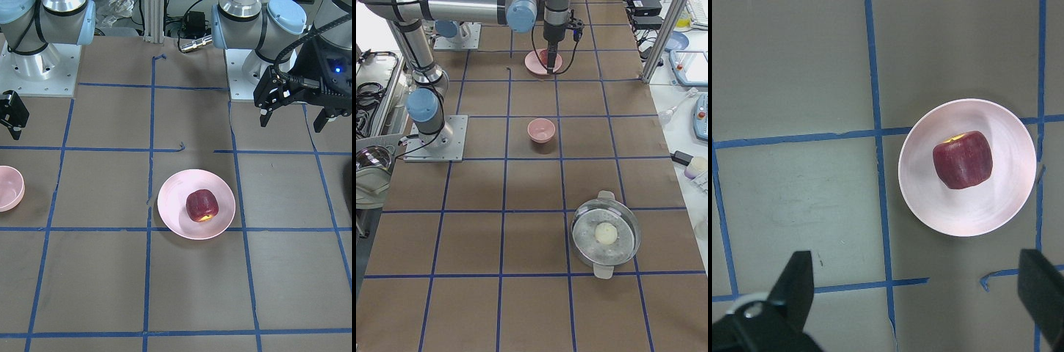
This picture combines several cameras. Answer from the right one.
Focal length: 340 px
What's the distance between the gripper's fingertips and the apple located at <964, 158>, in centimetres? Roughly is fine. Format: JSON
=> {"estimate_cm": 28}
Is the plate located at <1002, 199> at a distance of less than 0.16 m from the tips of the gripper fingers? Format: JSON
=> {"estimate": false}
